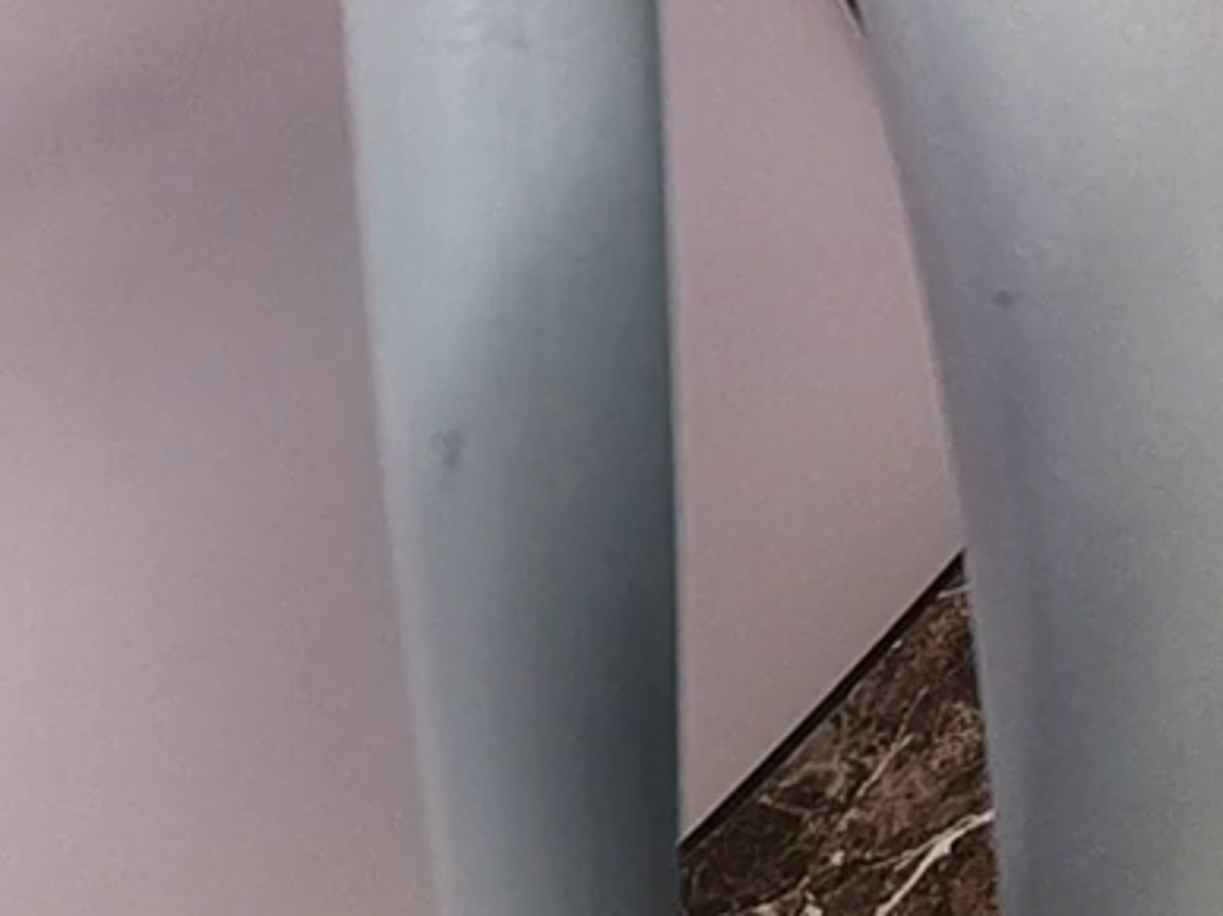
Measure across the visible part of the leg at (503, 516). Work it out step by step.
Real span ≈ 1.2 cm
Edge pixels: (394, 523), (671, 507)
Span in pixels = √((671 − 394)² + (523 − 507)²) = 277 px
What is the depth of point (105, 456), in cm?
45.0
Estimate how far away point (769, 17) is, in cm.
61.6
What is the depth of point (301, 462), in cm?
49.2
